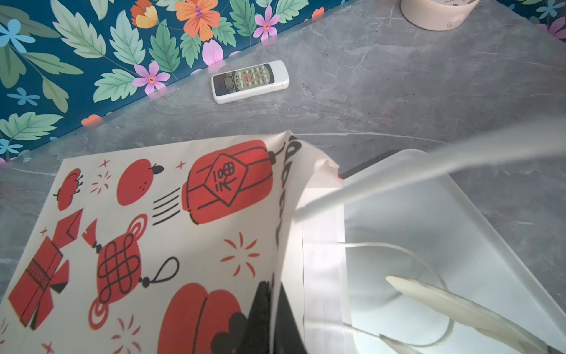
Prompt: Which has more distance from the camera: the counter located at [398, 91] or the paper bag located at [183, 229]?
Response: the counter

Prompt: What distance separates the spot at [191, 248] from the camera?
Response: approximately 0.142 metres

Prompt: What depth does the camera see the spot at [165, 56] at?
Response: approximately 0.349 metres

